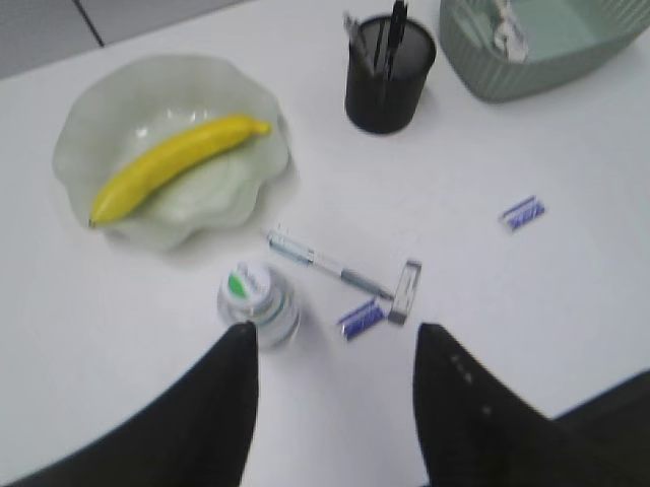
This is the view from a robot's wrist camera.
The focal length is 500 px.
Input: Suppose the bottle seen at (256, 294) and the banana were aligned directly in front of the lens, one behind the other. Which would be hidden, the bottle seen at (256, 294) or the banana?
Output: the banana
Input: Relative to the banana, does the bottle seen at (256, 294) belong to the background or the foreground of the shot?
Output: the foreground
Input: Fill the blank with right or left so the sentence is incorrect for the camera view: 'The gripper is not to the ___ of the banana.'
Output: right
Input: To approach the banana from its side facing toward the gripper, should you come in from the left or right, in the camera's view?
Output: right
